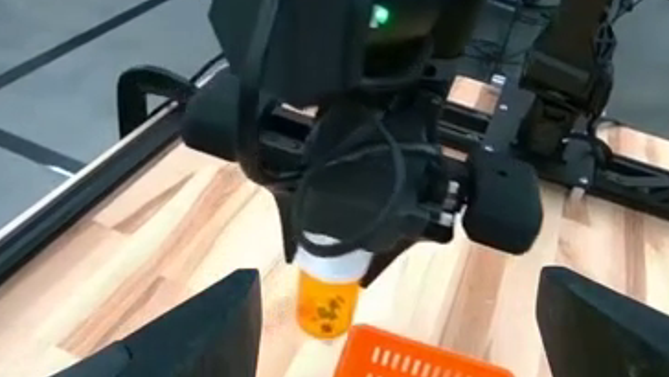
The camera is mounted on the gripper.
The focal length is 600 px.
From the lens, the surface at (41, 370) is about 40.4 centimetres away.
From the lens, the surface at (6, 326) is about 42.8 centimetres away.
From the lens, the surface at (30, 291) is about 45.3 centimetres away.
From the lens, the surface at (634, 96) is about 261.6 centimetres away.
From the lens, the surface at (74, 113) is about 207.5 centimetres away.
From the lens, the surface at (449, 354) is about 39.0 centimetres away.
